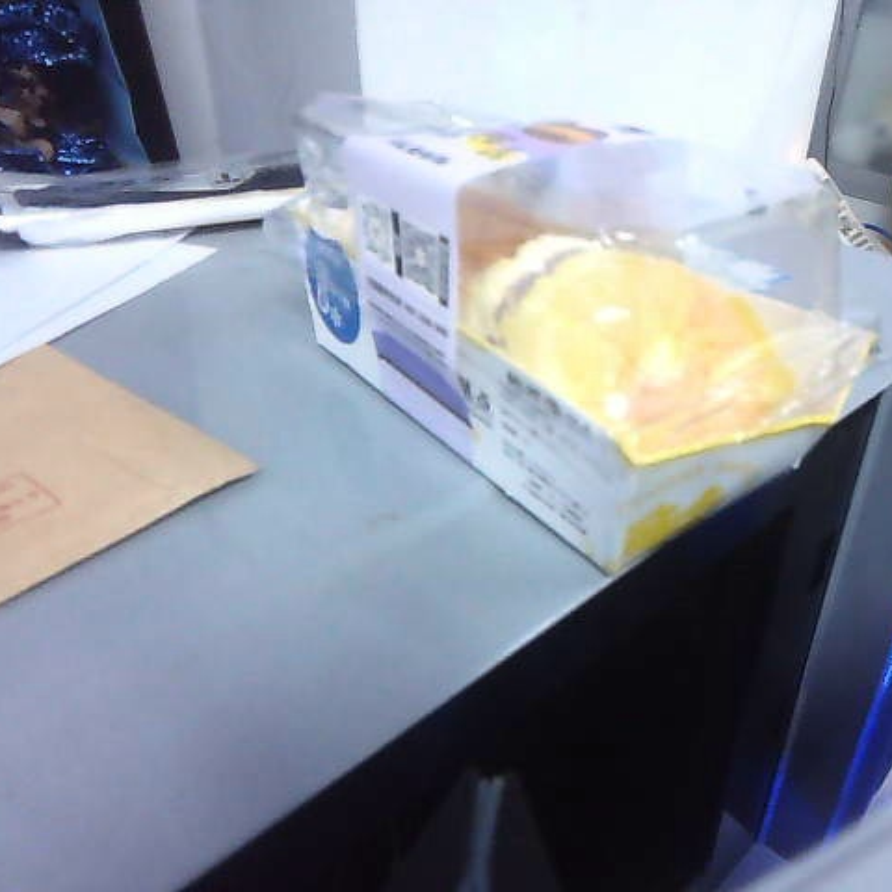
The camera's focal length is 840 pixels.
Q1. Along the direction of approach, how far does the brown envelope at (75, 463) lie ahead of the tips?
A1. approximately 8.9 cm

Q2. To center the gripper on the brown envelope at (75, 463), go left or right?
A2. left

